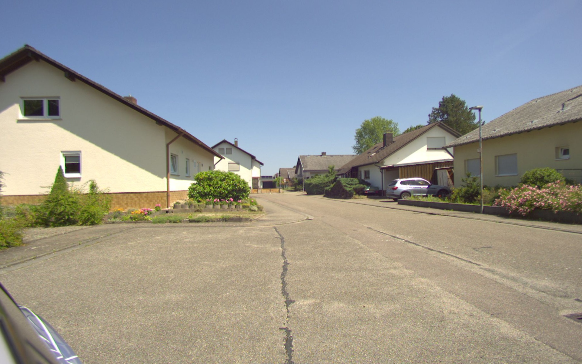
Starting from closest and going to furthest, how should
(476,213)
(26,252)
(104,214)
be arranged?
1. (26,252)
2. (104,214)
3. (476,213)

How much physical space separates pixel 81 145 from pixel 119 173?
7.34 feet

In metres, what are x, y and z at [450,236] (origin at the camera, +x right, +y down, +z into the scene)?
(4.43, 1.47, 8.18)

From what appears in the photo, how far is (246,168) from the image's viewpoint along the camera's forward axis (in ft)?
179

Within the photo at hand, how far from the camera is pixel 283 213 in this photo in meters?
16.2

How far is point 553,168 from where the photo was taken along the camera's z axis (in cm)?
1279

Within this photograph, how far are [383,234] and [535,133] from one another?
12751mm

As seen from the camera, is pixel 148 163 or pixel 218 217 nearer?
pixel 218 217

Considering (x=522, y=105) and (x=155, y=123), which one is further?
(x=522, y=105)

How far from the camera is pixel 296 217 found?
14.3 m

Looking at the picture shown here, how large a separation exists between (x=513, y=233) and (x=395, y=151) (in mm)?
20597

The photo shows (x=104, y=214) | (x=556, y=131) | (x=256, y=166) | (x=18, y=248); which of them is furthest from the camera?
(x=256, y=166)

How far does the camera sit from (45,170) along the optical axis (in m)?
14.9

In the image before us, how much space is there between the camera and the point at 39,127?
14.9 m

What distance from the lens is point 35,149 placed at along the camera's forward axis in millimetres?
14883

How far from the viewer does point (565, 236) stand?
7817 millimetres

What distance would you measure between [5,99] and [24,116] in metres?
1.08

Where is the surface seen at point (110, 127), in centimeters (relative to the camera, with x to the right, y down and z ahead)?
(-881, -259, 1514)

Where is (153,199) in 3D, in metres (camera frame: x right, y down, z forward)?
(-6.69, 0.92, 15.23)

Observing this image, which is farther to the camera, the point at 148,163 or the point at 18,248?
the point at 148,163

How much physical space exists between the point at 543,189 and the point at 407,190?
1020cm

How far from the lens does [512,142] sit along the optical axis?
1732cm

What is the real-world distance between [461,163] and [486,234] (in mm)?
15238
